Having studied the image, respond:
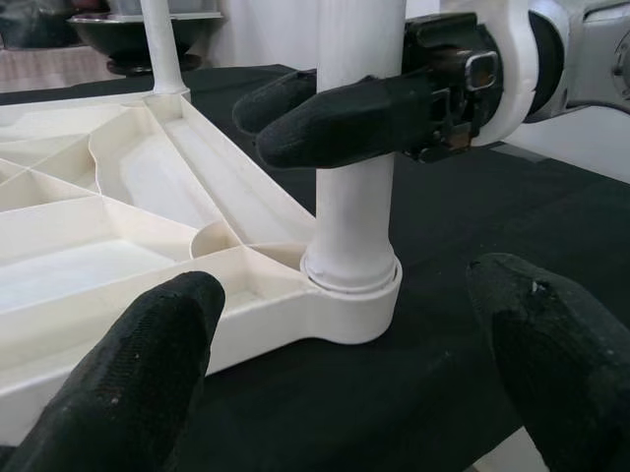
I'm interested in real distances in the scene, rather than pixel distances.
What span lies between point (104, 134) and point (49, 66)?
88.4cm

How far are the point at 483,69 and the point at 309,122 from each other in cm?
6.4

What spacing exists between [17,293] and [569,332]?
0.277 metres

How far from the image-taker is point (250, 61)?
0.914m

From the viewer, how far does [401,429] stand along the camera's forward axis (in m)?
0.184

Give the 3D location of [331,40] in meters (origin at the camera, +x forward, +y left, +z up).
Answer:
(0.138, -0.004, 0.068)

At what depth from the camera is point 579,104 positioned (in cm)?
17.5

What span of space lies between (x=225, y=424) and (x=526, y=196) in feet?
1.067

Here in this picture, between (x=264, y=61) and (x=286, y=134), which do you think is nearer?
(x=286, y=134)

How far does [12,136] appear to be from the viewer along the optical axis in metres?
0.420

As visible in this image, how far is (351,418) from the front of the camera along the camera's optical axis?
18.5 cm

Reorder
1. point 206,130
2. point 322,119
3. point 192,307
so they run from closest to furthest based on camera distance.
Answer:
point 192,307
point 322,119
point 206,130

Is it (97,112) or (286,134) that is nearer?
(286,134)

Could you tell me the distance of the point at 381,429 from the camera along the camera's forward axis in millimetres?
182

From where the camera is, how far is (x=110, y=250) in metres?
0.267

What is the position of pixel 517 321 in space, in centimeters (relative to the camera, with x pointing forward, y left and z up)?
(7.7, -3.8, -1.6)

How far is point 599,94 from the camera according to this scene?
0.167 metres
